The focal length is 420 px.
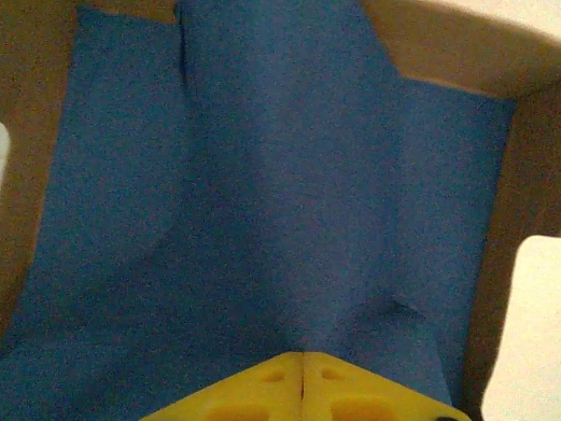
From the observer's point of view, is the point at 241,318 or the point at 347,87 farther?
the point at 241,318

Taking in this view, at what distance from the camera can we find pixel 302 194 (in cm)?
14.4

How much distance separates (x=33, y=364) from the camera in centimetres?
18.3

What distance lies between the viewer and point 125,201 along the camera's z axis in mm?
191

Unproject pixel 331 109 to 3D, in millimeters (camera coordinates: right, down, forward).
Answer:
(18, -36, 150)

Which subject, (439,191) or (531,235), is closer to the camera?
(531,235)

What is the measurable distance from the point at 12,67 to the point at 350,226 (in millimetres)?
138

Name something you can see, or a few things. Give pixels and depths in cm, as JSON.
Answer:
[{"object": "cardboard box", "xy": [542, 164], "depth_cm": 16.4}]

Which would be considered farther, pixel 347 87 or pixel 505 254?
pixel 505 254

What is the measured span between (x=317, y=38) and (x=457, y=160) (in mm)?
91

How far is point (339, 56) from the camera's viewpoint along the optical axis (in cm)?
14.7

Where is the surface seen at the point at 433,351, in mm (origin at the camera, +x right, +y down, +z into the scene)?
(65, 60, 175)

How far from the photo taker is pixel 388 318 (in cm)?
17.8

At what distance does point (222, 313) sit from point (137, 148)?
83 millimetres

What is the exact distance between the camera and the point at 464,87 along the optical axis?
0.19 m

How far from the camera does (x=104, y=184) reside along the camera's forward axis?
19.0 cm

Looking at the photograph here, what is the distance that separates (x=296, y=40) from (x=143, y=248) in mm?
113

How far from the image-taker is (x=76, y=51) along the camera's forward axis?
19.0 cm
